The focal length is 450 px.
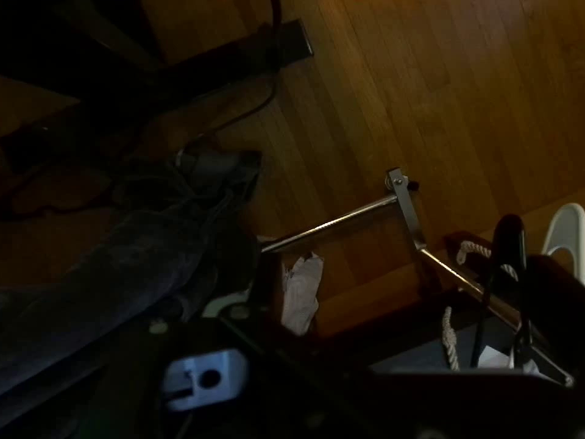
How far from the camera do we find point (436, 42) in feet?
3.37

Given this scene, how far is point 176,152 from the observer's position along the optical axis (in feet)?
3.34

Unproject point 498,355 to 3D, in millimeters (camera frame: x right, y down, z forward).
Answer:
(295, 195, 623)

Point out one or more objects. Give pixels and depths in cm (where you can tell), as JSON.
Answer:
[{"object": "dark blue garment", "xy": [132, 263], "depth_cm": 53.2}, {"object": "white hanger", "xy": [579, 244]}, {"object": "black hanger", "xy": [509, 238]}]

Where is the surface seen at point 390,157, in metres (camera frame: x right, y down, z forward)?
(0.233, -0.147, 1.052)

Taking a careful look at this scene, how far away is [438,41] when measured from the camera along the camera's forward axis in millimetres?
1028

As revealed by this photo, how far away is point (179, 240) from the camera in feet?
2.15

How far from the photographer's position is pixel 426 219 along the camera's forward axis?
1087 millimetres

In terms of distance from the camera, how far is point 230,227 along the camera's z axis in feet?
2.88

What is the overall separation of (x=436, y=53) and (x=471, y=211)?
15.34 inches

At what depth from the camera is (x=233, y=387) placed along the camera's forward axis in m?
0.12

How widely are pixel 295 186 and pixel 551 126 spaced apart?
2.131ft

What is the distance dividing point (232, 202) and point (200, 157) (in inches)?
5.13

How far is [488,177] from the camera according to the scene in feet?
3.55

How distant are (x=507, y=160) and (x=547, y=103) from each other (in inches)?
6.57
